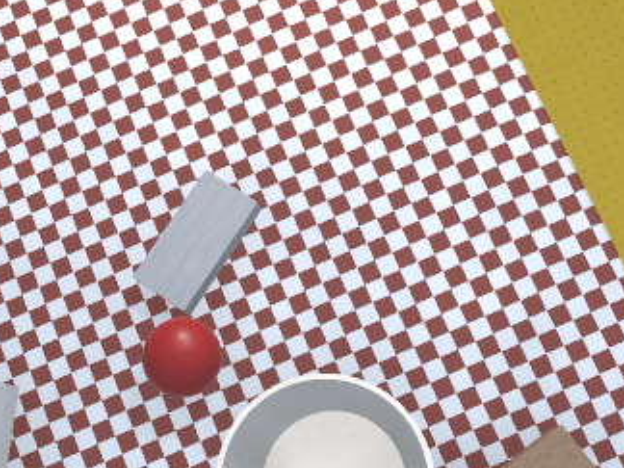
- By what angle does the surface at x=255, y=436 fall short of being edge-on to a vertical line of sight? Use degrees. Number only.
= 10
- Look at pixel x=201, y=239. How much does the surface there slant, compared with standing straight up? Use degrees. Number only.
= 90
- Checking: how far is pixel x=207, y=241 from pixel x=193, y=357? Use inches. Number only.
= 2.7
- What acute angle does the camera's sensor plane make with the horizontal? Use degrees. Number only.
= 13
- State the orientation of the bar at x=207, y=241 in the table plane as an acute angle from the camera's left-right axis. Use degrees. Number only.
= 57
